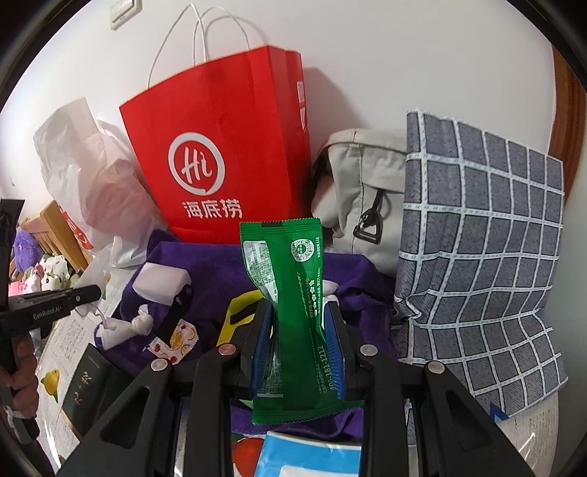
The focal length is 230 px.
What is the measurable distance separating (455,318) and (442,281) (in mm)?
62

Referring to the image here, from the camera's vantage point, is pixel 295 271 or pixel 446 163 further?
pixel 446 163

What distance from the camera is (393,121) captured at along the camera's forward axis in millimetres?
269

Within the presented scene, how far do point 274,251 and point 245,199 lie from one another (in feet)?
0.555

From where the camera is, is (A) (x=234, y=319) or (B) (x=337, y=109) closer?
(A) (x=234, y=319)

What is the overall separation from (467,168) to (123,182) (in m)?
0.468

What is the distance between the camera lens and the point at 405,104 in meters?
0.247

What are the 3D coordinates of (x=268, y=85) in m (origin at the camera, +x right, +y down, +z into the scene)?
(-0.029, -0.154, 0.170)

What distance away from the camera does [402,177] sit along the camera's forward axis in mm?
204

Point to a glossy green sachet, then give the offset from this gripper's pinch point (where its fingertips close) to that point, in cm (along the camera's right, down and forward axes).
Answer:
[290,294], offset (-0.5, -1.5, -2.3)

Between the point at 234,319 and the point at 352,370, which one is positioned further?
the point at 234,319

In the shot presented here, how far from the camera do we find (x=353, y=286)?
0.228 meters

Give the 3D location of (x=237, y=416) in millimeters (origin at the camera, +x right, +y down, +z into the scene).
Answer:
(-53, 143, 149)

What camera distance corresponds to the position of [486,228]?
0.159 metres

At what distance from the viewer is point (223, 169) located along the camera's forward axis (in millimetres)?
238

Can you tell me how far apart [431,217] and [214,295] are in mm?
271

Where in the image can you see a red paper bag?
(228, 147)

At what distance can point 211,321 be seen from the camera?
256 mm

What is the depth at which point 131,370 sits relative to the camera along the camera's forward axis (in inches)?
6.67
